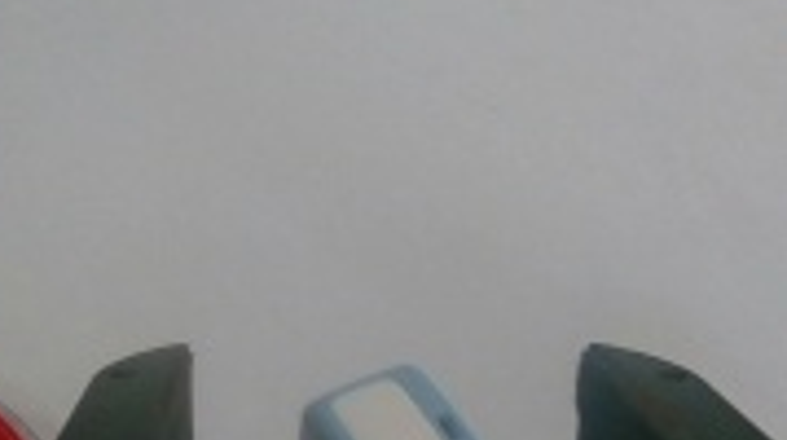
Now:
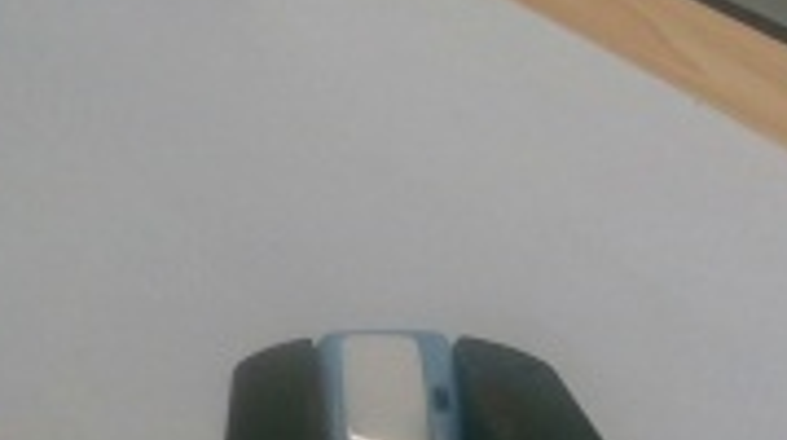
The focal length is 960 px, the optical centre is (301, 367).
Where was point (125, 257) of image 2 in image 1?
[147, 176]
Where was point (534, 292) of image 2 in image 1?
[603, 204]
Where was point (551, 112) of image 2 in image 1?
[617, 3]
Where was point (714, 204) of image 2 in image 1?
out of view
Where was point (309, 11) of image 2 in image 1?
out of view
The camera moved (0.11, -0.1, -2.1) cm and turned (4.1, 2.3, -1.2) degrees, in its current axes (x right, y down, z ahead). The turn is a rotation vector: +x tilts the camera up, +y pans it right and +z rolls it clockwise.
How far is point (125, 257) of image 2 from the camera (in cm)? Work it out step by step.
In image 1: (147, 176)
Lens distortion: small
Without the rotation = (147, 176) rotated by (-4.1, -2.3, 1.2) degrees = (113, 242)
Parallax in y = 242 − 257 = -15 px
Pixels from centre = 242 − 367 = -125 px
Depth = (focal length × move down − pixels from centre × move ahead) ÷ parallax = (960 × (-0.1) − (-125) × (-2.1)) ÷ (-15) = (-96 − 262.5) ÷ (-15) = -358.5 ÷ (-15) = 23.9 cm
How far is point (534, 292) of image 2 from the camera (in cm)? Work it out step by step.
In image 1: (603, 204)
Lens distortion: small
Without the rotation = (603, 204) rotated by (-4.1, -2.3, 1.2) degrees = (561, 281)
Parallax in x = 561 − 534 = 27 px
Pixels from centre = 561 − 301 = 260 px
Depth = (focal length × move right − pixels from centre × move ahead) ÷ parallax = (960 × 0.11 − 260 × (-2.1)) ÷ 27 = (105.6 − (-546)) ÷ 27 = 651.6 ÷ 27 = 24.1 cm
